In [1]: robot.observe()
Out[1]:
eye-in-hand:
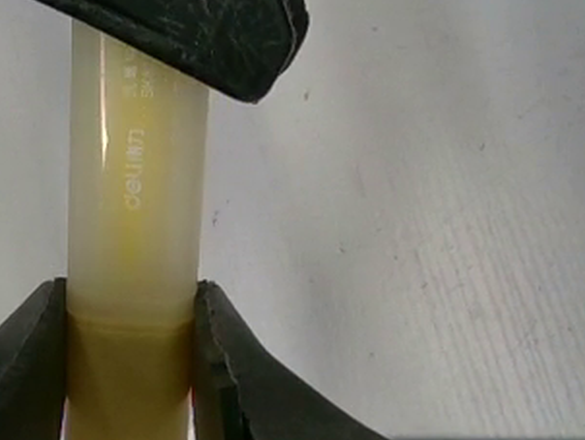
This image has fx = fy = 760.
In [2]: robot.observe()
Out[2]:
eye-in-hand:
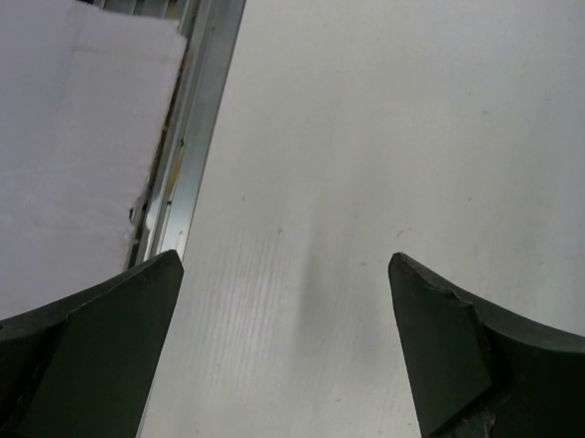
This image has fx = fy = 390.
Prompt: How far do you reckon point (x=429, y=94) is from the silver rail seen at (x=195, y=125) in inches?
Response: 7.3 in.

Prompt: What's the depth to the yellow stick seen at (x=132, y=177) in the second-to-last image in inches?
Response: 4.9 in.

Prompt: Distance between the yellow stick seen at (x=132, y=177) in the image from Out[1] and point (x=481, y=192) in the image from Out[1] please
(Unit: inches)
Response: 7.0 in.

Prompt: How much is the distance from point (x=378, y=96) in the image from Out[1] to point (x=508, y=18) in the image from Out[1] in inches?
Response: 2.0 in.

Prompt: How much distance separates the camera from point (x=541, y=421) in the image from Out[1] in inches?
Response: 10.6 in.

